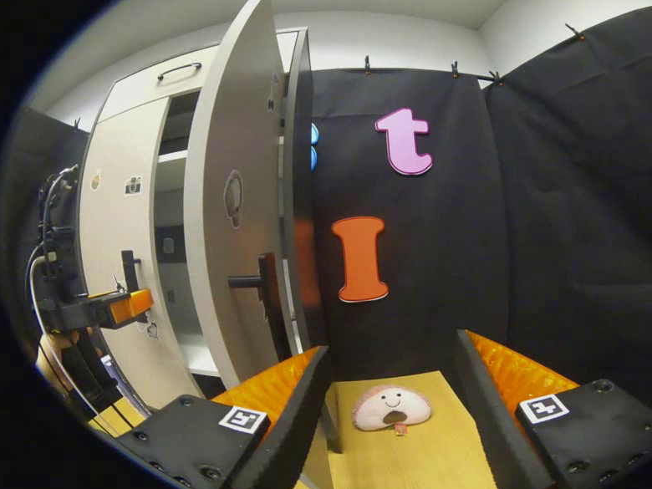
Q: need distance the spot at pixel x=455, y=313 to the spot at pixel x=522, y=199
Measure in cm. Roughly is fine.
A: The straight-line distance between the spot at pixel x=455, y=313 and the spot at pixel x=522, y=199 is 54 centimeters.
Q: The spot at pixel x=389, y=219 from the spot at pixel x=173, y=133, distance in cm? Roughly is fine.
A: Straight-line distance, the spot at pixel x=389, y=219 to the spot at pixel x=173, y=133: 75 centimeters.
Q: I want to know how far the spot at pixel x=361, y=57 is from the spot at pixel x=243, y=197. Measure in cm. Roughly is fine.
A: A straight line from the spot at pixel x=361, y=57 to the spot at pixel x=243, y=197 would be 142 centimeters long.
Q: Compute the depth of the spot at pixel x=361, y=57 in camera coordinates. Measure in cm. Roughly is fine.
A: The camera sees the spot at pixel x=361, y=57 at a depth of 111 centimeters.
